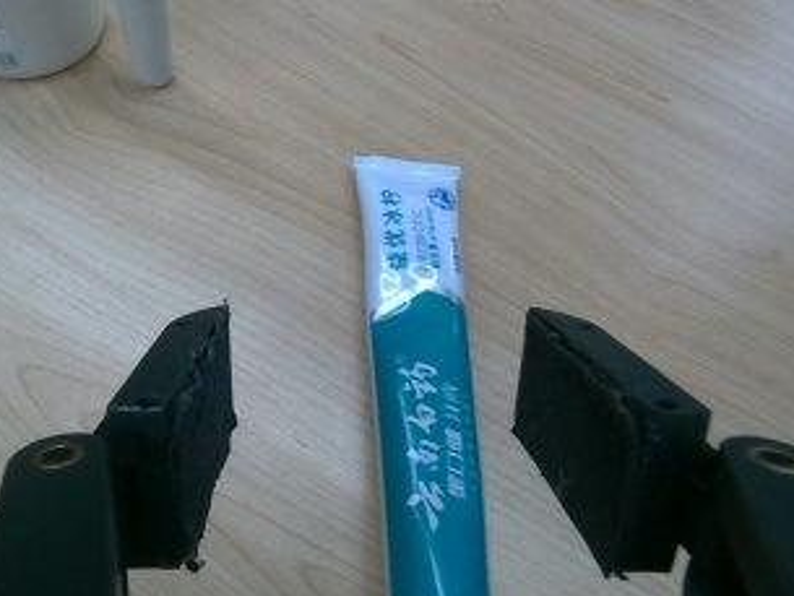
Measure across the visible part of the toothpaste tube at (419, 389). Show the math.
True span ≈ 3.1 cm
Opposite edges: (376, 393), (470, 386)
Span in the image = √((470 − 376)² + (393 − 386)²) = 94 px
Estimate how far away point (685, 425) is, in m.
0.07
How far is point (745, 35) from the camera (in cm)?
31.8
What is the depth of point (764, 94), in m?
0.30
